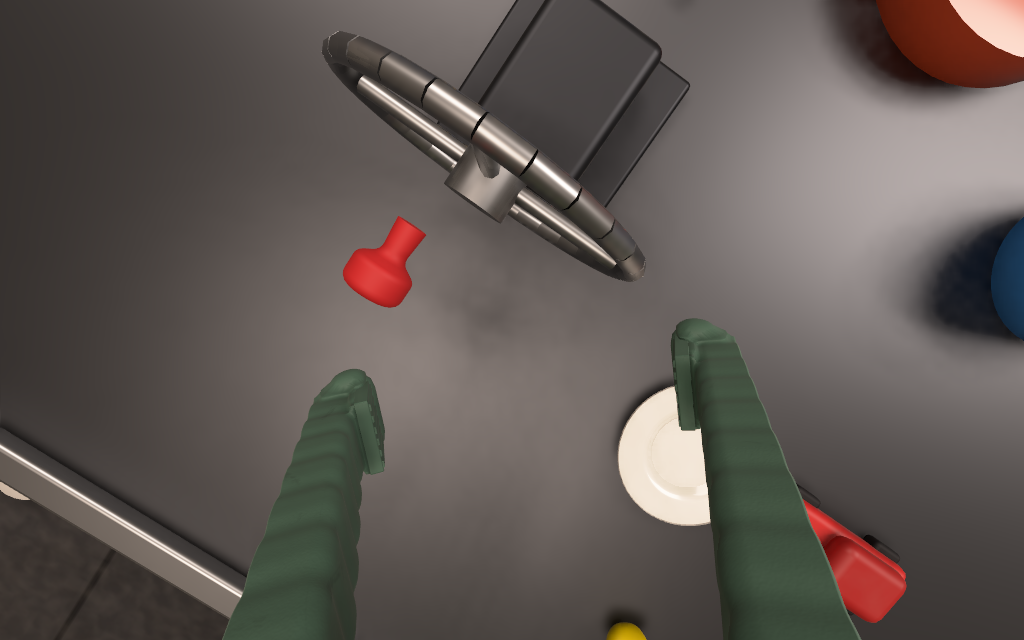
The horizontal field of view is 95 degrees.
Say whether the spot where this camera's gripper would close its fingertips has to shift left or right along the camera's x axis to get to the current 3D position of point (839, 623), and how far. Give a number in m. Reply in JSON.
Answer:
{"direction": "right", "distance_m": 0.042}

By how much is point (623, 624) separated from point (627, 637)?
0.01 meters

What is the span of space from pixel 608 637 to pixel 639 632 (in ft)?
0.09

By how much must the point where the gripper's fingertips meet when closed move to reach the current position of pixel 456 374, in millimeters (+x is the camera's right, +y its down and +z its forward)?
(-51, 13, 151)

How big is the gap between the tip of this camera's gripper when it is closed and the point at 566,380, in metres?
0.16

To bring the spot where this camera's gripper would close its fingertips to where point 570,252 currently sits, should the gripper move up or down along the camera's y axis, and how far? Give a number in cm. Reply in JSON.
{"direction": "up", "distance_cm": 7.5}

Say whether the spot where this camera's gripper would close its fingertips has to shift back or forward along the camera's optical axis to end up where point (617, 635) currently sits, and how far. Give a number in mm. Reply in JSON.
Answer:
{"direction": "forward", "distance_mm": 155}

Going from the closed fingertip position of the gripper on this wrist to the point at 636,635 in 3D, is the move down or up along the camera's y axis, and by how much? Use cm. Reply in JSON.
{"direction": "down", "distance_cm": 22.9}

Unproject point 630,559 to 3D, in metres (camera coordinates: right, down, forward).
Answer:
(0.101, 0.205, 0.402)

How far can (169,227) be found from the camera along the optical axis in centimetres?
36.9

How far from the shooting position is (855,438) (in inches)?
15.30

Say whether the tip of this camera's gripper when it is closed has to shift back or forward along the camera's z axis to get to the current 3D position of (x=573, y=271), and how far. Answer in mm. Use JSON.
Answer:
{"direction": "forward", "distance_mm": 141}

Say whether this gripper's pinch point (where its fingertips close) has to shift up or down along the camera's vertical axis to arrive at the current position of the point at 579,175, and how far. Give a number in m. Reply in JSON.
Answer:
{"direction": "up", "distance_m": 0.123}

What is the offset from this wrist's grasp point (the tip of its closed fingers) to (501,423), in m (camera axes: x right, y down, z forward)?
(-0.015, 0.054, 0.156)

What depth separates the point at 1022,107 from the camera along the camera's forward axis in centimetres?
35.6

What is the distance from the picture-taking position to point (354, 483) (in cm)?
16.3

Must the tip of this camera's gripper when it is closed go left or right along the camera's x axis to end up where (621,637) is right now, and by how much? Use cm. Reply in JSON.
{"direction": "right", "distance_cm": 8.4}

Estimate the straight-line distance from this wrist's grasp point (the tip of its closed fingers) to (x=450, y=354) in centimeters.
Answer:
15.9

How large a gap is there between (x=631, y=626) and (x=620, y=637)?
16 mm

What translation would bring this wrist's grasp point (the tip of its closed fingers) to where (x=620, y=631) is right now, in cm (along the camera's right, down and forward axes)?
(8.4, 22.6, 15.8)
